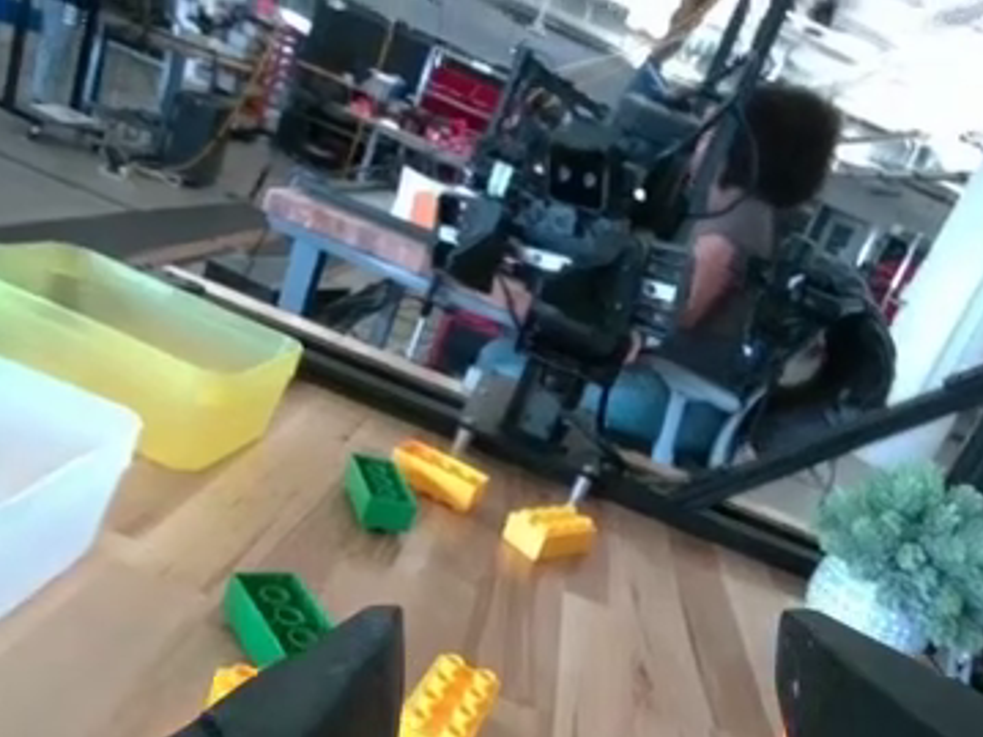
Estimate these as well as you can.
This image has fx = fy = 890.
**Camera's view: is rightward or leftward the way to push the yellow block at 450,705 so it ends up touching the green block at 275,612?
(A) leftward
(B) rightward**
(A) leftward

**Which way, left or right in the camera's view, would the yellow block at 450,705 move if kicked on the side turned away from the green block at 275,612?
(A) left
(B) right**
(A) left

